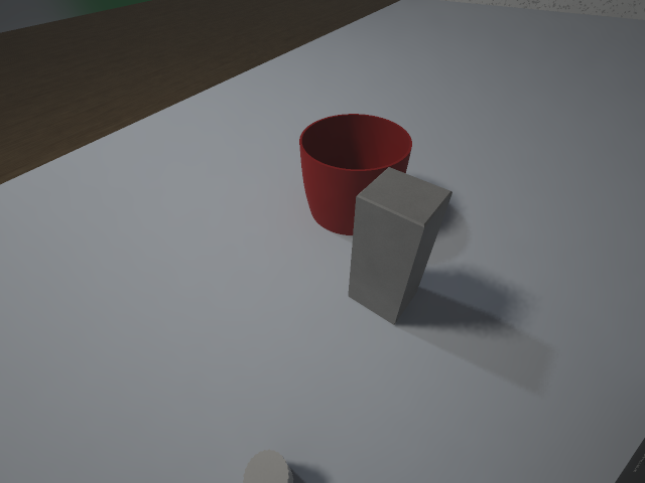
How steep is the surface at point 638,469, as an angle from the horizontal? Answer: 85 degrees
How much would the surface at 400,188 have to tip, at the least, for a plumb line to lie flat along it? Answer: 90 degrees
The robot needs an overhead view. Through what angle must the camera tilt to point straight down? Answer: 43 degrees
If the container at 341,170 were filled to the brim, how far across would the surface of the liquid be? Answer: 7.5 centimetres
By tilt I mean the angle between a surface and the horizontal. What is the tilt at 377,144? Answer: 88 degrees
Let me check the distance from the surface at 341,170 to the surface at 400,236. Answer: 7.2 centimetres
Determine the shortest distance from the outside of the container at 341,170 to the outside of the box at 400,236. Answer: 2.8 centimetres
